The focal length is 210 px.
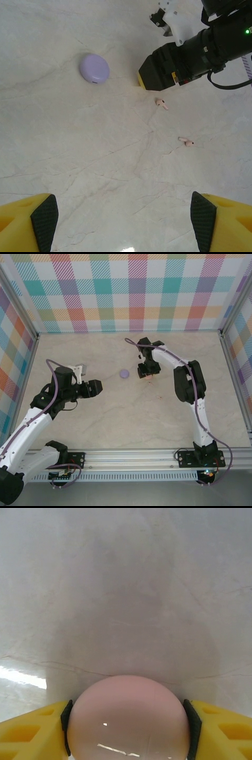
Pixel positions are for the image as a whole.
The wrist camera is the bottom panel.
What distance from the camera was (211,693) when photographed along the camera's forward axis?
0.091 m

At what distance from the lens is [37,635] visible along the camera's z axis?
83 mm

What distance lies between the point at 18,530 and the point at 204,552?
0.065 m

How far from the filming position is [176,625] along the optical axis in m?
0.081

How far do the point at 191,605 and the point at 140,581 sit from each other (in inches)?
0.84

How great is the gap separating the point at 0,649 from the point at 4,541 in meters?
0.043

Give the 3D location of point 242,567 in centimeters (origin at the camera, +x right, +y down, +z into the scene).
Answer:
(4.2, -2.3, 7.3)

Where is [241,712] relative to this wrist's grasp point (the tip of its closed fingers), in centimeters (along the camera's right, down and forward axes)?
(5.2, 0.1, 0.1)

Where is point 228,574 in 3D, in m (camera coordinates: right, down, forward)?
(0.037, -0.022, 0.074)

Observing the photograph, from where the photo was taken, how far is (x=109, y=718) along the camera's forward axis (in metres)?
0.075

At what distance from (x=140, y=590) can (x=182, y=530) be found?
24 millimetres

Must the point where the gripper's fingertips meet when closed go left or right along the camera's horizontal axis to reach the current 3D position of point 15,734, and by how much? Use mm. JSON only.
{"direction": "left", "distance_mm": 39}

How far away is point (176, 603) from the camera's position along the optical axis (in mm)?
78

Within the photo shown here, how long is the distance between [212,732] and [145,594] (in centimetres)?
5.1

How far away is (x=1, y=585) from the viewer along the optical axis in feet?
0.252

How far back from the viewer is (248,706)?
0.093m

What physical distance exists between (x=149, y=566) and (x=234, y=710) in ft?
0.245

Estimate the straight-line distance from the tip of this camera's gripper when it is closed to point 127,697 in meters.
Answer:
0.021

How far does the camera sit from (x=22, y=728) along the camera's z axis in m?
0.070

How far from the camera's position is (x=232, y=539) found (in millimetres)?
70

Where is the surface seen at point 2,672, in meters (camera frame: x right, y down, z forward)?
(-0.054, 0.017, 0.090)
